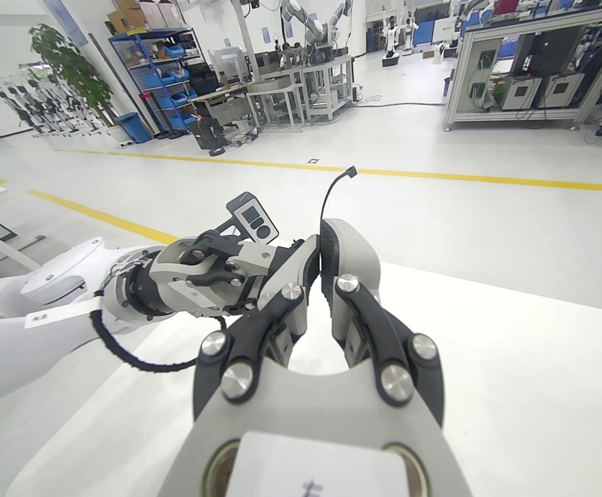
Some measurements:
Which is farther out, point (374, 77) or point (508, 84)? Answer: point (374, 77)
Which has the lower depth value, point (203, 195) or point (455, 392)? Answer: point (455, 392)
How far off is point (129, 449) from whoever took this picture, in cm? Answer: 32 centimeters
